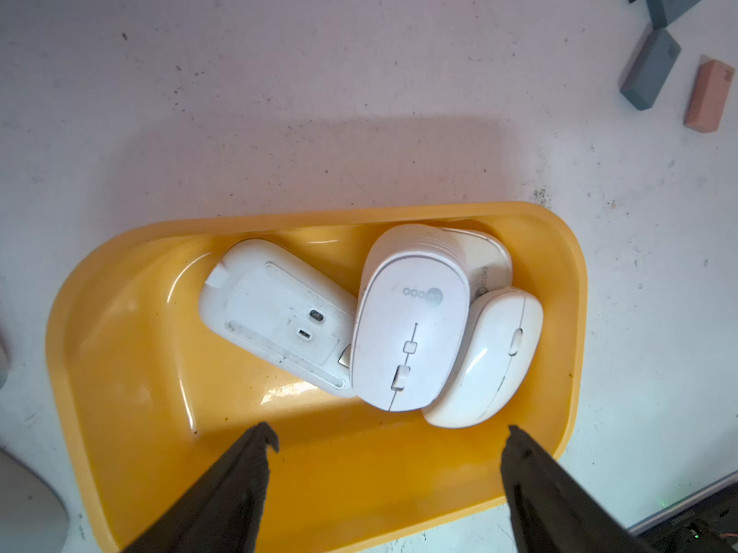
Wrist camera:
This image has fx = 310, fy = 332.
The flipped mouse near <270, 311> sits 17cm from the camera.
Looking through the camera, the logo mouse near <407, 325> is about 16cm away.
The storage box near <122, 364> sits 16cm from the camera.
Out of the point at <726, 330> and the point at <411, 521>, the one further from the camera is the point at <726, 330>.
